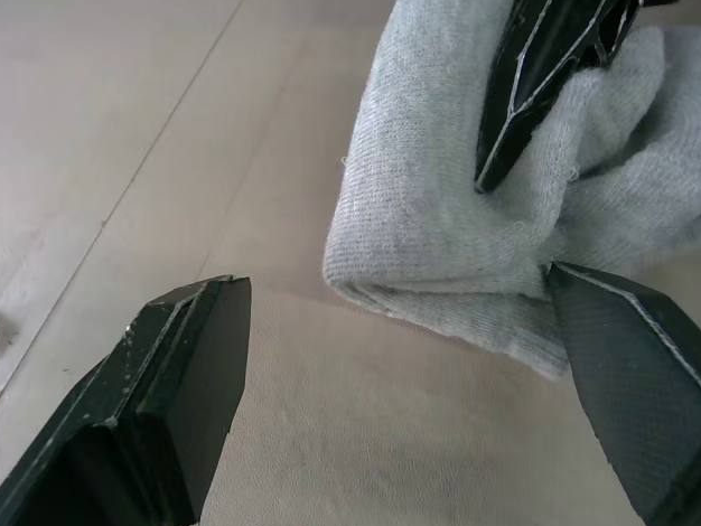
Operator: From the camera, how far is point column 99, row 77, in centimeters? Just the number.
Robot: 19.2
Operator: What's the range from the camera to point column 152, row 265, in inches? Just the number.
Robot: 5.4
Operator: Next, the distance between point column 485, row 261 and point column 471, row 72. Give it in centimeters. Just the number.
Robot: 4.7
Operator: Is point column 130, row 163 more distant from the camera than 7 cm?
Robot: Yes
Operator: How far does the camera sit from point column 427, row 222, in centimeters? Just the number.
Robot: 9.1
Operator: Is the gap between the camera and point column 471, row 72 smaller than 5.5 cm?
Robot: No
